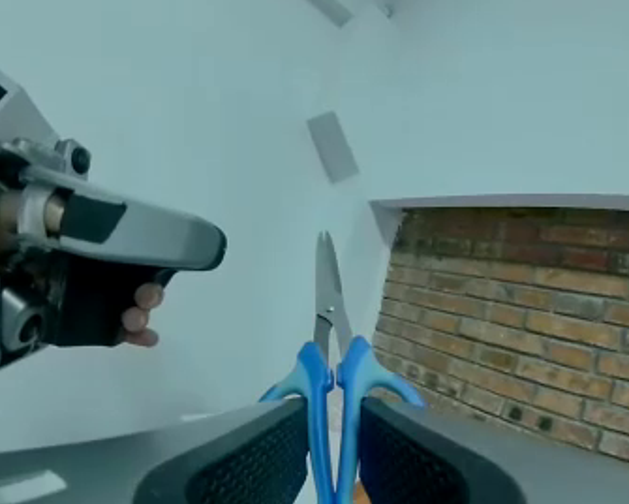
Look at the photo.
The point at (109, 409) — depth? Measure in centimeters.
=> 52.1 centimetres
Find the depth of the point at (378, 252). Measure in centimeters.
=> 96.0 centimetres
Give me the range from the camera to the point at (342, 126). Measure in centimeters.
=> 84.1 centimetres
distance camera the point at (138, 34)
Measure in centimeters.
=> 61.4 centimetres
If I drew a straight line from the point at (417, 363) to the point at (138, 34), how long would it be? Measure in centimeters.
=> 126.7 centimetres
